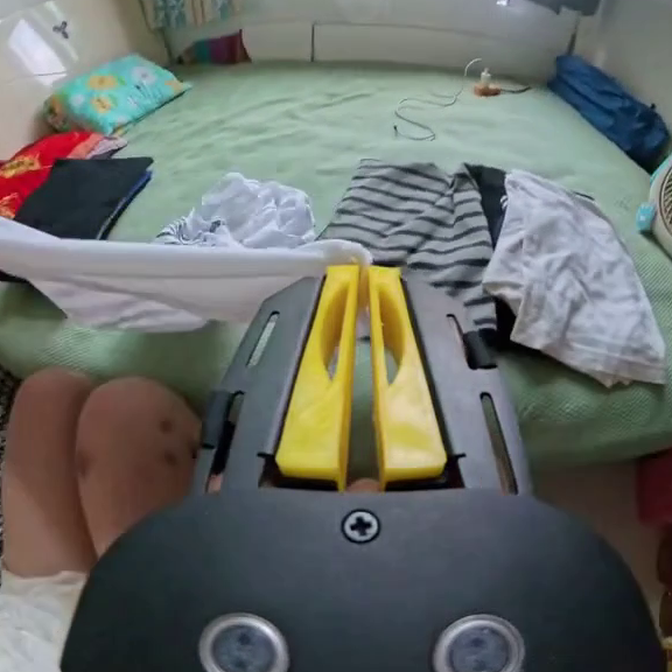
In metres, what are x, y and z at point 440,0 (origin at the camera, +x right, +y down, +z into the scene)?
(0.399, -1.362, 0.824)

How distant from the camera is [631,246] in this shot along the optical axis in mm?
427

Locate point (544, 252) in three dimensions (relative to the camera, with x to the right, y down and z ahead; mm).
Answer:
(278, -104, 368)

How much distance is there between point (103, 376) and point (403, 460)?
1.587 ft

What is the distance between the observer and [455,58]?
1024mm

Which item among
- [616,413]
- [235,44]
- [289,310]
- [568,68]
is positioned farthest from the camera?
[235,44]

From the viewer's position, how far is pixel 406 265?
41.2cm

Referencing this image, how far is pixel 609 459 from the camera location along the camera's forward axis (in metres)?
0.338

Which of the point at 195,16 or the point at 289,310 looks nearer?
the point at 289,310

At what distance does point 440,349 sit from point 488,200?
467 mm

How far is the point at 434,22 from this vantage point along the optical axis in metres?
0.912

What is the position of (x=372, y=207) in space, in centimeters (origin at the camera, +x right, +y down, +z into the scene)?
(5.5, -19.9, 47.7)

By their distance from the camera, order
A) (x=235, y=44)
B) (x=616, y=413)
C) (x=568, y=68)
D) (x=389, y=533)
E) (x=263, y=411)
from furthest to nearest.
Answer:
(x=235, y=44) → (x=568, y=68) → (x=616, y=413) → (x=263, y=411) → (x=389, y=533)

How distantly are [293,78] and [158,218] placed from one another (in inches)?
34.86

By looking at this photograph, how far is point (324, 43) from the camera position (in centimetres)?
106.8

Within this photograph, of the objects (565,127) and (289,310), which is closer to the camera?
(289,310)

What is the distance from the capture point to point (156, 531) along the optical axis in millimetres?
51

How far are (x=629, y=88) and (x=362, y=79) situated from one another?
103.2cm

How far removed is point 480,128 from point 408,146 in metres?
0.268

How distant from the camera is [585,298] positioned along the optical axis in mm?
354

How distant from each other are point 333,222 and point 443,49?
4.188 feet

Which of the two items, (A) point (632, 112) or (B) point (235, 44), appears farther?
(B) point (235, 44)

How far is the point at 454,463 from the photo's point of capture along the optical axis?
0.064 m
